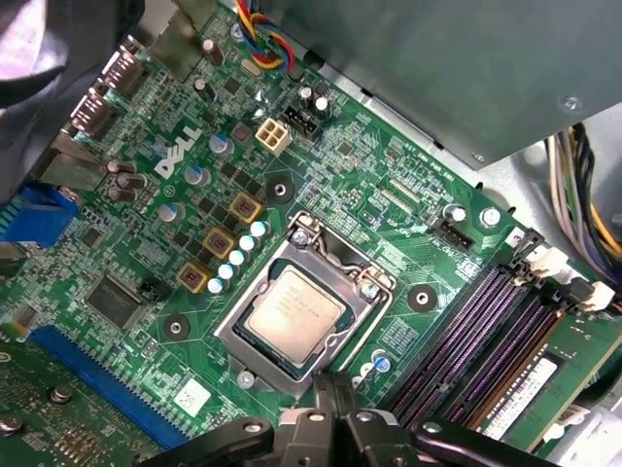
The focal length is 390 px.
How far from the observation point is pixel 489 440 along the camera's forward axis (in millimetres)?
96

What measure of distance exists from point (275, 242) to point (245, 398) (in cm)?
6.9

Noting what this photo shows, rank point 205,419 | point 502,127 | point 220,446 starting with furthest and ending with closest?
1. point 205,419
2. point 502,127
3. point 220,446

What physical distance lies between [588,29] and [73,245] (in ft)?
0.632

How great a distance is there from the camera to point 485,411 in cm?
14.9

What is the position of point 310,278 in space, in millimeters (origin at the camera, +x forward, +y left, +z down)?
(160, 0, 17)

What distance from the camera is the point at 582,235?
0.150 m

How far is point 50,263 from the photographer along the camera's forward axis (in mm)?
171

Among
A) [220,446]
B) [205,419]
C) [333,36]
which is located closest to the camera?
[220,446]

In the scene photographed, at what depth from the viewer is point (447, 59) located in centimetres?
11.2

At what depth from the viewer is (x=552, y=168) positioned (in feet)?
0.498

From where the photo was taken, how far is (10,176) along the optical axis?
11.6cm

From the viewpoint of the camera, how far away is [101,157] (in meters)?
0.170

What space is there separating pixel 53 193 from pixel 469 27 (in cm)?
17.0

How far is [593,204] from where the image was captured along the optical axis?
6.39 inches

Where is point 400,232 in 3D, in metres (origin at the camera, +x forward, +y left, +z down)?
(0.163, -0.038, -0.003)

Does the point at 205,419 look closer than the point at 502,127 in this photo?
No

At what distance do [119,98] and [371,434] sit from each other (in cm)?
16.7

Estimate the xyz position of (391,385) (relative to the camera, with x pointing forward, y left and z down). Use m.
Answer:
(0.161, -0.034, 0.062)

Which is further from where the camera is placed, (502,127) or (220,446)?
(502,127)

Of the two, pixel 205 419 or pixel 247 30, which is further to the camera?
pixel 205 419

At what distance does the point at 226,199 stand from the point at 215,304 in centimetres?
4.5

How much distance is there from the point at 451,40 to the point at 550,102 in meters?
0.031
